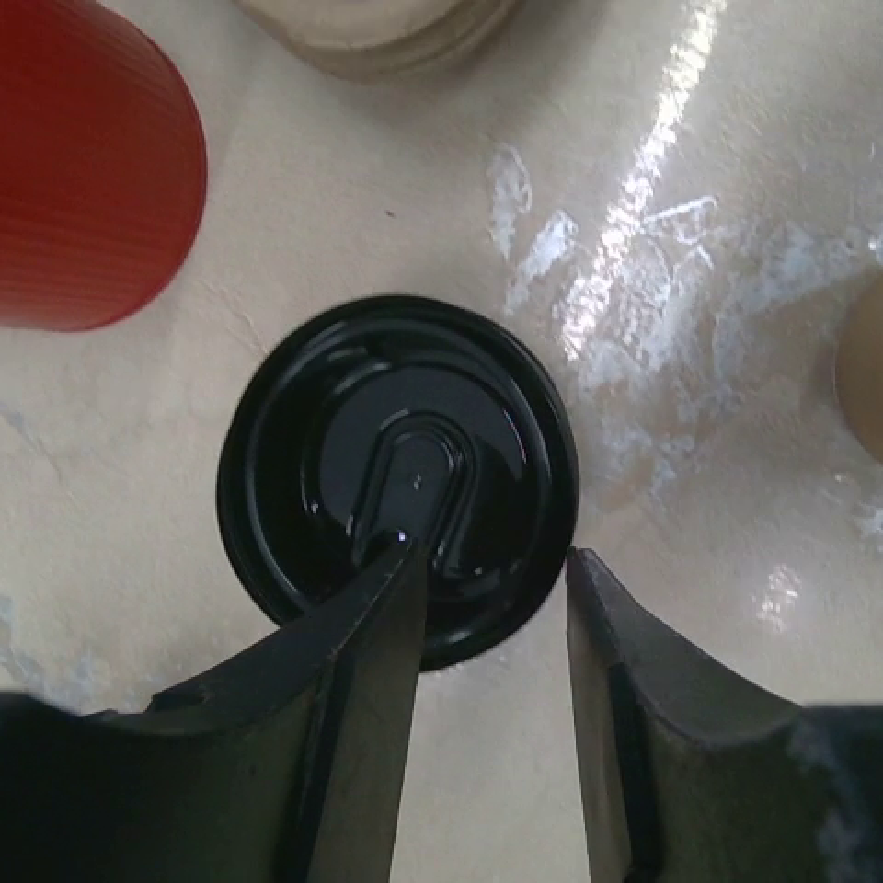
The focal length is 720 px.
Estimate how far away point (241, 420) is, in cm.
18.3
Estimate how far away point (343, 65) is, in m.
0.166
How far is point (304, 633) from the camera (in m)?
0.096
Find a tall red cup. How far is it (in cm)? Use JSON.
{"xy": [70, 157], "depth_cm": 17.7}
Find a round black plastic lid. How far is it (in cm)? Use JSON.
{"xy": [398, 414], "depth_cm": 18.7}
